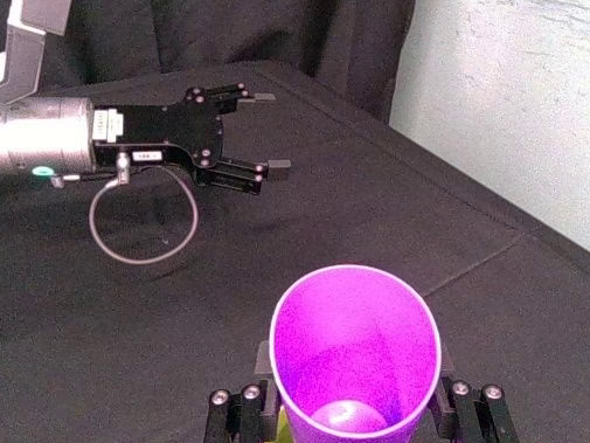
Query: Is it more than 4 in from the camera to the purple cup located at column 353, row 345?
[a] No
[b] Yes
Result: [b]
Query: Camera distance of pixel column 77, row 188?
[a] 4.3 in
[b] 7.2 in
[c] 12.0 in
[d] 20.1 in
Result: [d]
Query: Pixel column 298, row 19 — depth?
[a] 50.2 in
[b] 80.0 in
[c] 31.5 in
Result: [c]
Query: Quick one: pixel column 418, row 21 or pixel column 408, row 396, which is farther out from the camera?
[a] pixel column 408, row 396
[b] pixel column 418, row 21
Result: [b]
